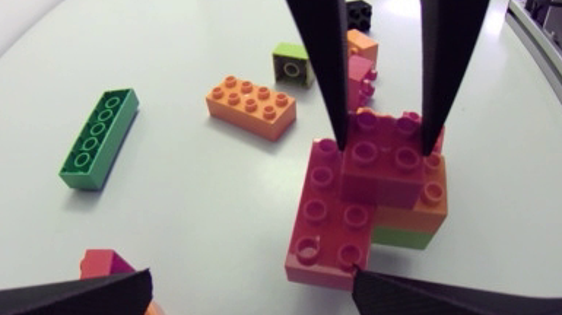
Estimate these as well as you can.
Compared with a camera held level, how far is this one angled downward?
50°

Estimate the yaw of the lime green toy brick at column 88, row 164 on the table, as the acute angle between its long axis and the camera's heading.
7°

